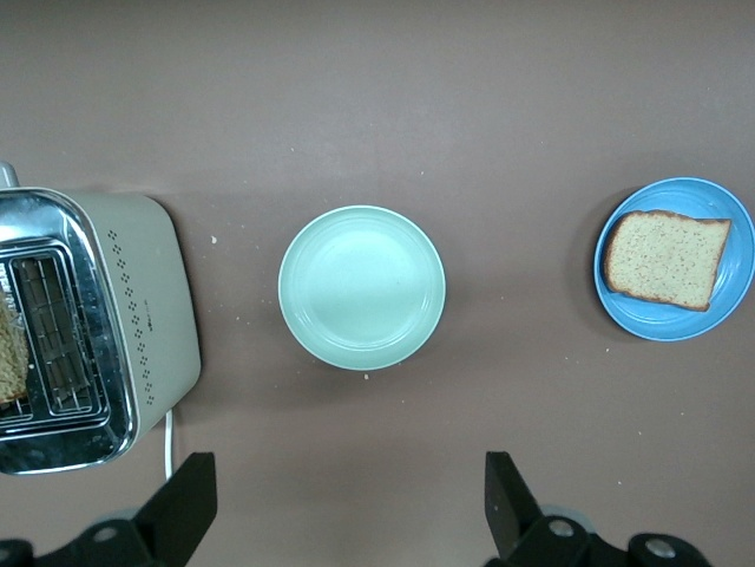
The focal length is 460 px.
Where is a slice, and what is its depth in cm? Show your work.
Position in the image: (662, 259)
Opposite edges: (608, 244), (718, 266)
Size in the image = √((718 - 608)² + (266 - 244)²) = 112 px
Physical size ≈ 13.6 cm
Distance from the camera = focal length × physical size / size in the image = 460 × 13.6 / 112 = 55.9 cm
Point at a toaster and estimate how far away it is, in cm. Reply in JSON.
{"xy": [92, 274], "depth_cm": 37.9}
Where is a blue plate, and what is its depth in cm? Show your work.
Position in the image: (693, 197)
Opposite edges: (674, 178), (674, 340)
Size in the image = 340 - 178 = 162 px
Physical size ≈ 19.6 cm
Distance from the camera = focal length × physical size / size in the image = 460 × 19.6 / 162 = 55.7 cm
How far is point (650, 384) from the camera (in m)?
0.593
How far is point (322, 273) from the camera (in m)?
0.553
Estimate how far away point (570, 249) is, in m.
0.561
